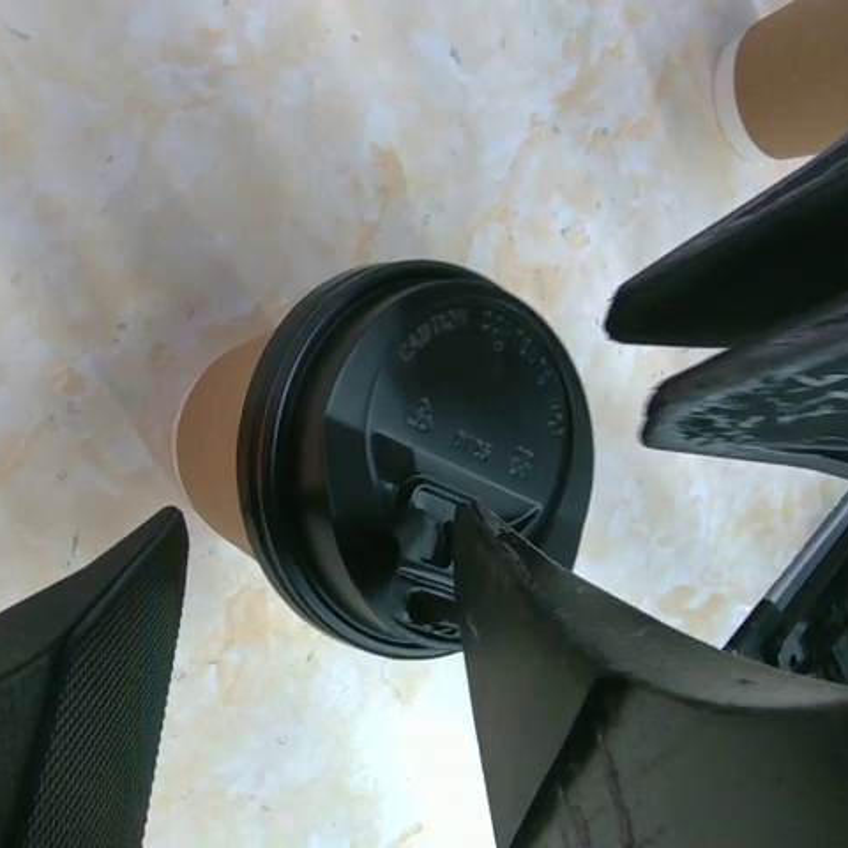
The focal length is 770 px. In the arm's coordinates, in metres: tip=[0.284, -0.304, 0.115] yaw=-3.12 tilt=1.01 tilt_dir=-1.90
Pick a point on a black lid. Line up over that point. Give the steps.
Black lid: at (414, 401)
Spot straight below the gripper: (319, 523)
Gap right in the image ~ 0.019 m
Gap up in the image ~ 0.024 m
Image right, in the arm's axes = (cos(yaw), sin(yaw)) = (cos(-3.12), sin(-3.12)) = (-1.000, -0.022)
Image up, in the arm's axes = (-sin(yaw), cos(yaw)) = (0.022, -1.000)
Move = gap right * image right + gap up * image up = 0.019 * (-1.000, -0.022) + 0.024 * (0.022, -1.000) = (-0.018, -0.024) m
Target = tip + move = (0.284, -0.304) + (-0.018, -0.024) = (0.266, -0.328) m
Length of the move = sqrt((-0.018)**2 + (-0.024)**2) = 0.030 m
Lined up before the move (within 0.02 m)? 0.030 >= 0.02, so no
